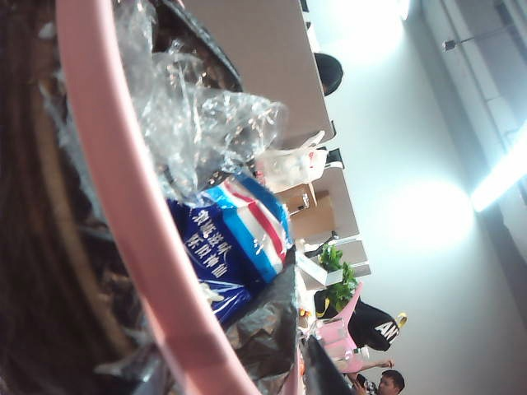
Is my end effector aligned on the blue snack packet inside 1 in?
Nope
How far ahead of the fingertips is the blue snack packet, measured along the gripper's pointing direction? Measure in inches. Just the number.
5.5
